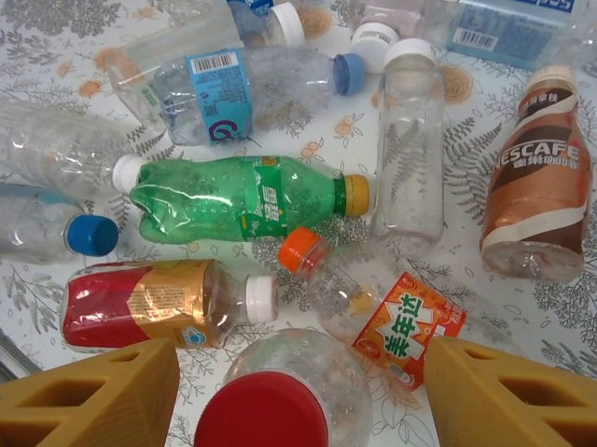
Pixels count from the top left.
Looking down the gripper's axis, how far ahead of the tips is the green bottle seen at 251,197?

0.153 metres

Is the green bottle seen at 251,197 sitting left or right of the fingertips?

left

